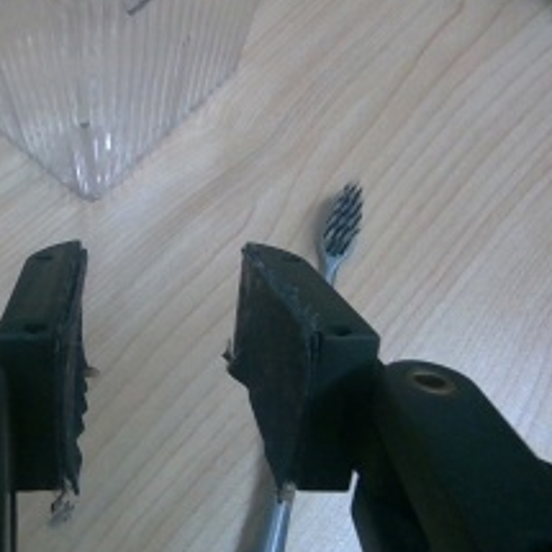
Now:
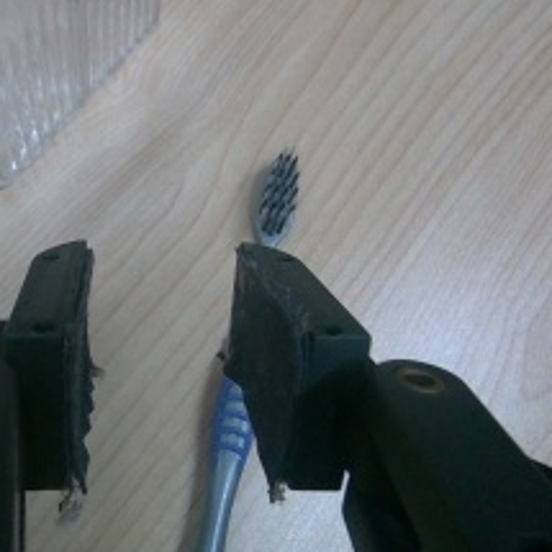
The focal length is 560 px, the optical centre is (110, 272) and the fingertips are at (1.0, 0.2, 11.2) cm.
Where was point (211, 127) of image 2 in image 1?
[281, 161]
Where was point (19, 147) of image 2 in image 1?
[114, 165]
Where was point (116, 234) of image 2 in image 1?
[194, 247]
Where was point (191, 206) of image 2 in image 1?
[261, 227]
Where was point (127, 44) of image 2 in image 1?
[209, 87]
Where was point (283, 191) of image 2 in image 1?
[348, 216]
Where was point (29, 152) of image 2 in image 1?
[121, 171]
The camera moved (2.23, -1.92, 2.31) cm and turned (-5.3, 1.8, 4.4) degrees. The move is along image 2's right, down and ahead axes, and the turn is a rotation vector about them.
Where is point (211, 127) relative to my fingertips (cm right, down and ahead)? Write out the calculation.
Match in image 1: (281, 161)
Lens distortion: small
Without the rotation = (281, 161) rotated by (5.3, -1.8, -4.4) degrees = (255, 95)
Parallax in x = 255 - 211 = 44 px
Pixels from centre = 255 - 110 = 145 px
Depth = (focal length * move right - pixels from centre * move ahead) / parallax = (560 * 2.23 - 145 * 2.31) / 44 = (1248.8 - 334.95) / 44 = 913.85 / 44 = 20.8 cm
Right of the camera = (x - centre x) * depth / focal length = (211 - 110) * 20.8 / 560 = 3.8 cm
Down from the camera = (y - centre y) * depth / focal length = (127 - 272) * 20.8 / 560 = -5.4 cm
Offset = (right, down, depth) - fingertips = (3.8, -5.4, 20.8) - (1.0, 0.2, 11.2) = (2.8, -5.6, 9.6) cm
Would the fingertips close on that exact spot? no
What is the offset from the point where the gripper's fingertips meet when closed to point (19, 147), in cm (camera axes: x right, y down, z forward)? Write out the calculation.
Match in image 1: (114, 165)
Lens distortion: small
Without the rotation = (114, 165) rotated by (5.3, -1.8, -4.4) degrees = (86, 111)
Parallax in x = 86 - 19 = 67 px
Pixels from centre = 86 - 110 = -24 px
Depth = (focal length * move right - pixels from centre * move ahead) / parallax = (560 * 2.23 - (-24) * 2.31) / 67 = (1248.8 - (-55.44)) / 67 = 1304.24 / 67 = 19.5 cm
Right of the camera = (x - centre x) * depth / focal length = (19 - 110) * 19.5 / 560 = -3.2 cm
Down from the camera = (y - centre y) * depth / focal length = (147 - 272) * 19.5 / 560 = -4.4 cm
Offset = (right, down, depth) - fingertips = (-3.2, -4.4, 19.5) - (1.0, 0.2, 11.2) = (-4.2, -4.6, 8.3) cm
Would the fingertips close on that exact spot? no
